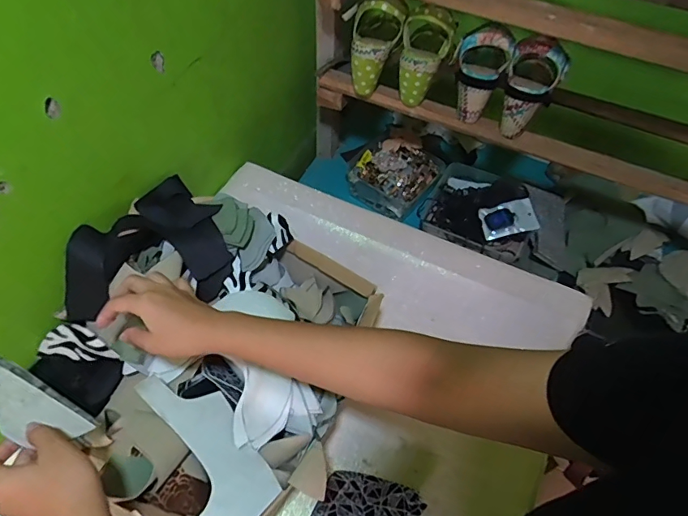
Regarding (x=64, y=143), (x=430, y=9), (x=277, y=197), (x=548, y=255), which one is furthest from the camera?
(x=548, y=255)

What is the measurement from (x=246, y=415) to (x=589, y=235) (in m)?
0.752

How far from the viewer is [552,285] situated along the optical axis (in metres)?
0.735

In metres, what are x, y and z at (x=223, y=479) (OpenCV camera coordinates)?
(-0.119, 0.218, 0.467)

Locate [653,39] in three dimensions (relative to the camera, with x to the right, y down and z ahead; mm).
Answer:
(401, -283, 614)

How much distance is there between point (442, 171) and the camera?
3.366 ft

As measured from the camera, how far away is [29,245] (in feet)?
1.629

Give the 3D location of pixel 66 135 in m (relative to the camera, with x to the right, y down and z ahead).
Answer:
(-0.289, -0.127, 0.495)

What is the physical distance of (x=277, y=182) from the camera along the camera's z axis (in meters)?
0.815

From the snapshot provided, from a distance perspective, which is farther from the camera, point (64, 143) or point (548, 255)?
point (548, 255)

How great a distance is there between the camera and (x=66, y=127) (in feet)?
1.607

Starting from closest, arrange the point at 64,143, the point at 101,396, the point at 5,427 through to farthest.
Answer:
1. the point at 5,427
2. the point at 64,143
3. the point at 101,396

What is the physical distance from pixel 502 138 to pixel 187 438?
2.117 ft

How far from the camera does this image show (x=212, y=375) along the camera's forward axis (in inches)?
21.01

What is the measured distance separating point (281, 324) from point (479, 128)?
1.692ft

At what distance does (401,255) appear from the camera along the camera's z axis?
2.475 ft

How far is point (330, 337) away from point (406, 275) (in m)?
0.326

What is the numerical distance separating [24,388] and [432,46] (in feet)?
2.750

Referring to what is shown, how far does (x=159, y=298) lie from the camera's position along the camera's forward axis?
461 mm

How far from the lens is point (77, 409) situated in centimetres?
45.4

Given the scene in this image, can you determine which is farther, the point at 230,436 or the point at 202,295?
the point at 202,295

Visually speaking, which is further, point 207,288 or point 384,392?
point 207,288

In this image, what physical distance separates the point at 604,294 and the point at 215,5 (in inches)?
31.92
